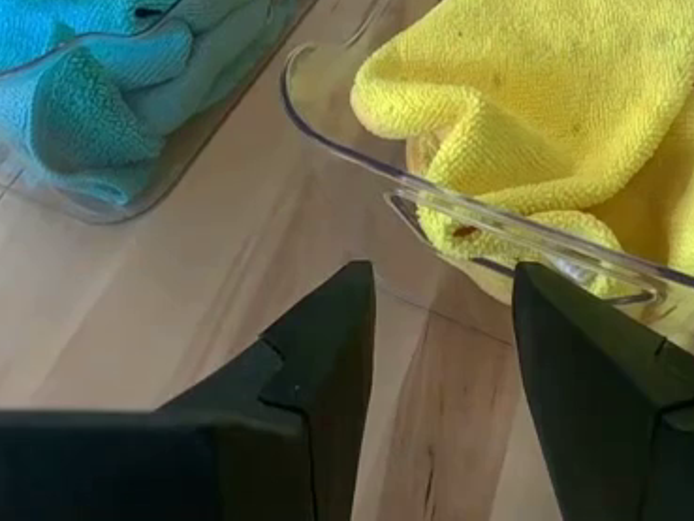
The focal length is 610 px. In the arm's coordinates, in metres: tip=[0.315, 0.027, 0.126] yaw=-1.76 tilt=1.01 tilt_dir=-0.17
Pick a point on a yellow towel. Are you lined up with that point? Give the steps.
Yellow towel: pixel (593, 96)
Where the gripper would land if lowered vertically: (437, 470)
Offset right in the image ≈ 0.052 m
Offset up in the image ≈ 0.094 m
Image right, in the arm's axes = (cos(yaw), sin(yaw)) = (cos(-1.76), sin(-1.76)) = (-0.188, -0.982)
Image up, in the arm's axes = (-sin(yaw), cos(yaw)) = (0.982, -0.188)
Move = offset right × image right + offset up × image up = 0.052 × (-0.188, -0.982) + 0.094 × (0.982, -0.188) = (0.083, -0.069) m
New position = tip + move = (0.315, 0.027) + (0.083, -0.069) = (0.398, -0.042) m
Distance to move = √(0.083² + (-0.069)²) = 0.108 m
Lined up (within 0.02 m)? 0.108 ≥ 0.02, so no
